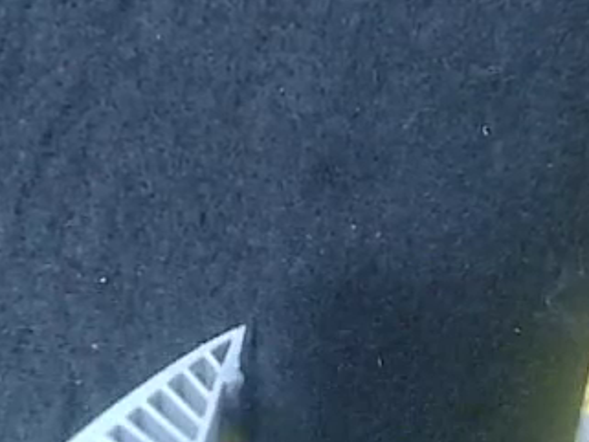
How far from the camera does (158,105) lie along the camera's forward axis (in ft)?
0.49

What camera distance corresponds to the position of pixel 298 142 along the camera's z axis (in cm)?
15.1

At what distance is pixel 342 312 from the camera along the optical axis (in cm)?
14.9

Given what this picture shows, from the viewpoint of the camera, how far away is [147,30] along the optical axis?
152 millimetres

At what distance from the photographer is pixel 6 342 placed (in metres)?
0.15

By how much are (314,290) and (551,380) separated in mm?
46

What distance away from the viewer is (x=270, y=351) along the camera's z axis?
0.15 meters

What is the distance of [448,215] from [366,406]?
1.48 inches

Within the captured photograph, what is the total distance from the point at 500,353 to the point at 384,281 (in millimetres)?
25

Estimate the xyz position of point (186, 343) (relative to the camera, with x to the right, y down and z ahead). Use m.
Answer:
(-0.019, 0.022, 0.149)

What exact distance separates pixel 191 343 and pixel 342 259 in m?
0.03

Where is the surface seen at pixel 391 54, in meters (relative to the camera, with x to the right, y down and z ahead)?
(0.018, -0.030, 0.152)

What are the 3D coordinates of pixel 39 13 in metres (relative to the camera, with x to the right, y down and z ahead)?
(-0.045, -0.036, 0.151)

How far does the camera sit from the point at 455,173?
5.94 inches

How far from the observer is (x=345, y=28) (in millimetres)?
152

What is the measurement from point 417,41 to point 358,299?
48 mm

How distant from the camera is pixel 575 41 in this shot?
0.499 ft
